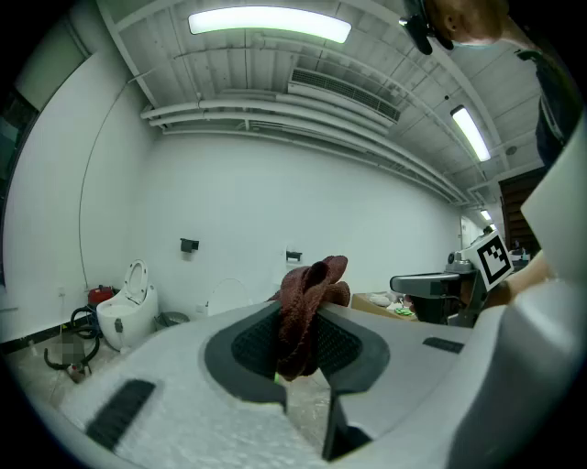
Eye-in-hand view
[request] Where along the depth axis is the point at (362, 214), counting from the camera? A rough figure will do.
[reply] 1.7 meters
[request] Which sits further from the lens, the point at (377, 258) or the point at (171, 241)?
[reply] The point at (377, 258)
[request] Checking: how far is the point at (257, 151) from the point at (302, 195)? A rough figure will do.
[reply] 0.8 meters
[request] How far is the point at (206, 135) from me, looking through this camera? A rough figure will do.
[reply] 1.5 meters
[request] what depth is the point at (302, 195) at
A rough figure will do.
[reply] 1.6 meters
